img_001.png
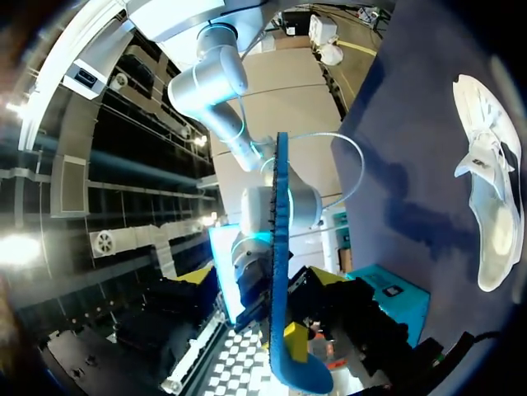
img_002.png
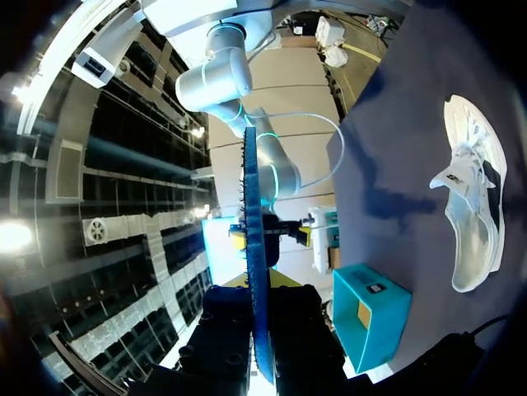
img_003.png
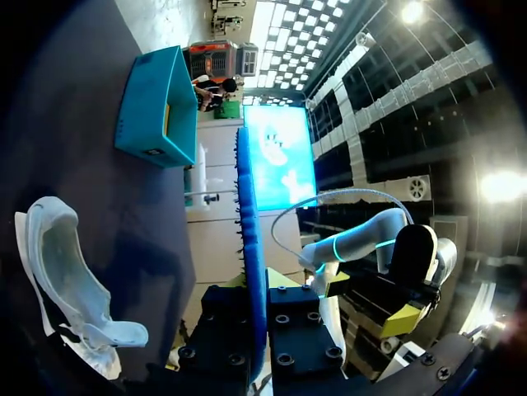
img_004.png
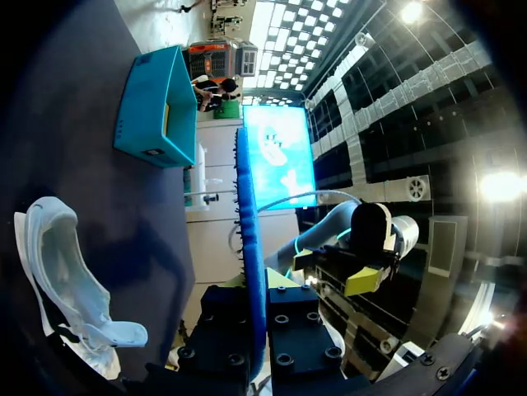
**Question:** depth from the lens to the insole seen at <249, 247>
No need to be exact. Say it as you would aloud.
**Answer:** seven centimetres

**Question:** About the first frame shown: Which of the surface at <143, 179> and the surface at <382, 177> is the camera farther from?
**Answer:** the surface at <143, 179>

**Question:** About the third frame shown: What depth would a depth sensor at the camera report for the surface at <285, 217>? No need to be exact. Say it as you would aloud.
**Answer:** two hundred thirty-five centimetres

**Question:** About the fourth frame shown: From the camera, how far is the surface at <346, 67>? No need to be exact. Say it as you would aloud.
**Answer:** three hundred ninety-six centimetres

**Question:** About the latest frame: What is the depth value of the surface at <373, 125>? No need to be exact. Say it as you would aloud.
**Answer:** three hundred eighty-three centimetres

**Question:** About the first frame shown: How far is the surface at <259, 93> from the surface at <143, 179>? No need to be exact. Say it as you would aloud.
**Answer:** four hundred thirteen centimetres

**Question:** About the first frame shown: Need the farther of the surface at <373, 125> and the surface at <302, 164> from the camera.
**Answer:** the surface at <302, 164>

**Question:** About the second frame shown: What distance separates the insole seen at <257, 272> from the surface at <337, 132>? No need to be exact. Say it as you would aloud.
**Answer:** eighty-eight centimetres

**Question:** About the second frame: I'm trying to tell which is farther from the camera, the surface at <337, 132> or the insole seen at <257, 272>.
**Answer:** the surface at <337, 132>

